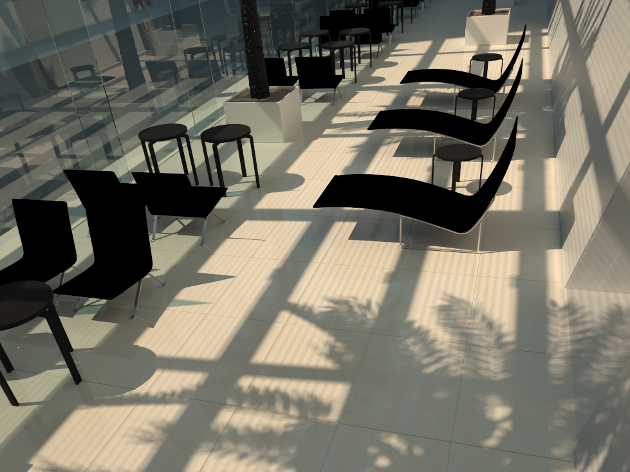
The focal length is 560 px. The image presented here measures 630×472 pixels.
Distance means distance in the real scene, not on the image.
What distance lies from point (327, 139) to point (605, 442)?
290 inches

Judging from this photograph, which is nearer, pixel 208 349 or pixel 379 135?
pixel 208 349

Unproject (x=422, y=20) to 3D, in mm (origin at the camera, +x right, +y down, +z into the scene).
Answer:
(3385, -6667, 19356)

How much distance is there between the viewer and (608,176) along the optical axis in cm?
517

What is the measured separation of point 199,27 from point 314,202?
391 cm

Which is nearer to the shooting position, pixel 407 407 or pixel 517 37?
pixel 407 407

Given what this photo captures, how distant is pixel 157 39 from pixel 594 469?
8.53 metres

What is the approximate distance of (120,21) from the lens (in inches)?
332

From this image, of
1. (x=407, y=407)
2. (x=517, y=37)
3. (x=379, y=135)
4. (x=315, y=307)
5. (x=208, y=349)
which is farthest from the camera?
(x=517, y=37)

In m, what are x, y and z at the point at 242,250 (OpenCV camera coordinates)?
(-0.84, 0.17, 6.55)

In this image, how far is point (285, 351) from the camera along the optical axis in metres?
4.80

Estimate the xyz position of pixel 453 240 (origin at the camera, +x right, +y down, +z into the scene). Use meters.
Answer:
(1.54, 0.05, 6.35)

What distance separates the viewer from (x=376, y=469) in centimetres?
357

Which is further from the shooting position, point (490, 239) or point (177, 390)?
point (490, 239)

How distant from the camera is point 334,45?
12597 millimetres

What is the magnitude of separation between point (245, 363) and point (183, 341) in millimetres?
714

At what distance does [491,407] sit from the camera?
4.01m

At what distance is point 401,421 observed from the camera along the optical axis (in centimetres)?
395

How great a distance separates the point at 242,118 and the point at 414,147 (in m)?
2.90

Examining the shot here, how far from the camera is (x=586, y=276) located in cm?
521

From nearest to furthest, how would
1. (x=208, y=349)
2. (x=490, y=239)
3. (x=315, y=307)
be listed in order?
(x=208, y=349) < (x=315, y=307) < (x=490, y=239)

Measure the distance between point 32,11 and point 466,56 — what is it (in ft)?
33.4

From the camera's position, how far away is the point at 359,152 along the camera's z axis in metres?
9.11
